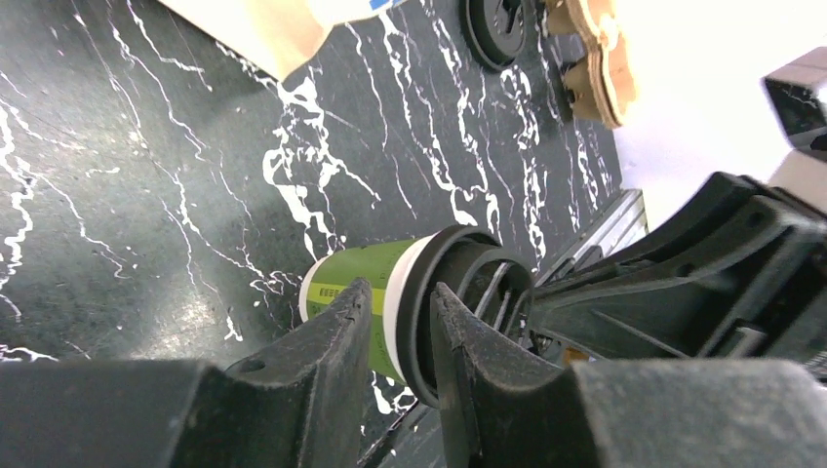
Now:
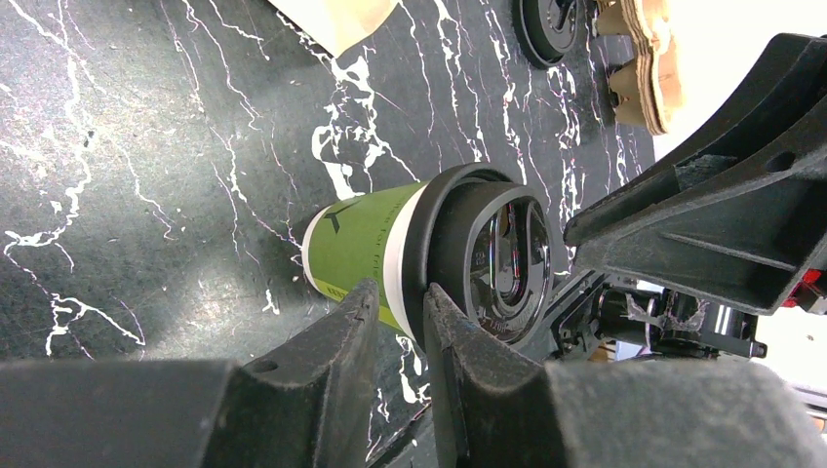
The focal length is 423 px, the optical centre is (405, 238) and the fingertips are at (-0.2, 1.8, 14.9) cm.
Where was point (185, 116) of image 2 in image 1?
[128, 154]
